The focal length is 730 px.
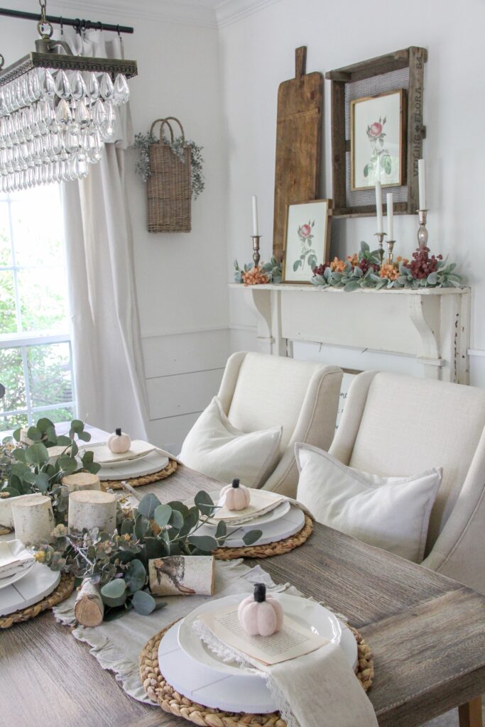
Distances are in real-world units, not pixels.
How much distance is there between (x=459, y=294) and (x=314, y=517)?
56.3 inches

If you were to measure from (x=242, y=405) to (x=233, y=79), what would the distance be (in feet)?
7.31

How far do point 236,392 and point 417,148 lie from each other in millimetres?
1234

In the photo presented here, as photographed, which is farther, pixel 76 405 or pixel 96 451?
pixel 76 405

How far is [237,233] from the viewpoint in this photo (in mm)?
4277

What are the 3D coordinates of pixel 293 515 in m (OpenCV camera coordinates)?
(0.12, 0.36, 1.72)

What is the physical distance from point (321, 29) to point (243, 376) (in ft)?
5.86

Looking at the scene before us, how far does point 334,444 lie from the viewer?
7.36 ft

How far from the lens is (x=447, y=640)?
1.18 metres

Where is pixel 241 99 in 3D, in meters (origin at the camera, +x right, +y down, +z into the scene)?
(0.00, -1.48, 4.07)

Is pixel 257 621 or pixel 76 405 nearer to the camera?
pixel 257 621

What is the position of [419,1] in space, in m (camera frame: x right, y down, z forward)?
(0.71, -1.46, 2.95)

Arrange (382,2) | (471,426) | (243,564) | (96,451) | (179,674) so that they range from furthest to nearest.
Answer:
(382,2) > (96,451) > (471,426) > (243,564) > (179,674)

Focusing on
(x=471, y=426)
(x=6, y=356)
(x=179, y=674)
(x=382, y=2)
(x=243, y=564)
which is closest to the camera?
(x=179, y=674)

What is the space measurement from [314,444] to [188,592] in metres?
1.19

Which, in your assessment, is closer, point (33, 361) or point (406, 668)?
point (406, 668)

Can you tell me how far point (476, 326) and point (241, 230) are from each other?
1.78 meters

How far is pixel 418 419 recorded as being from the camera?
204 centimetres

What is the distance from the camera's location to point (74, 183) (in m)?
3.77

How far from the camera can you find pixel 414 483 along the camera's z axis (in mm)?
1786

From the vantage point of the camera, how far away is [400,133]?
2.98m

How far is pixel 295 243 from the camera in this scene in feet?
11.8

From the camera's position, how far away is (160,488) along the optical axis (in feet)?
6.77
